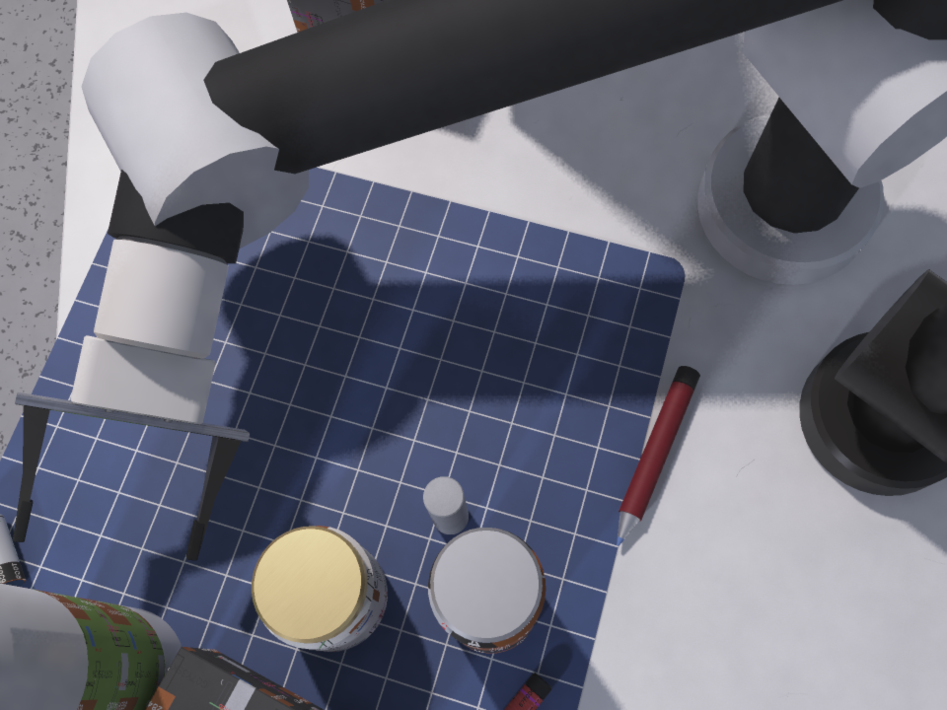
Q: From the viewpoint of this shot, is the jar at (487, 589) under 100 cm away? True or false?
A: True
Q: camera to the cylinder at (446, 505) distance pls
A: About 58.3 cm from the camera.
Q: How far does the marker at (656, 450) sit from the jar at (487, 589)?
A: Close to 20.4 cm.
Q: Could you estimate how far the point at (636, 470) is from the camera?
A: 65.3 cm from the camera.
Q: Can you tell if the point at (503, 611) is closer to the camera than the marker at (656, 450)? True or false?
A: True
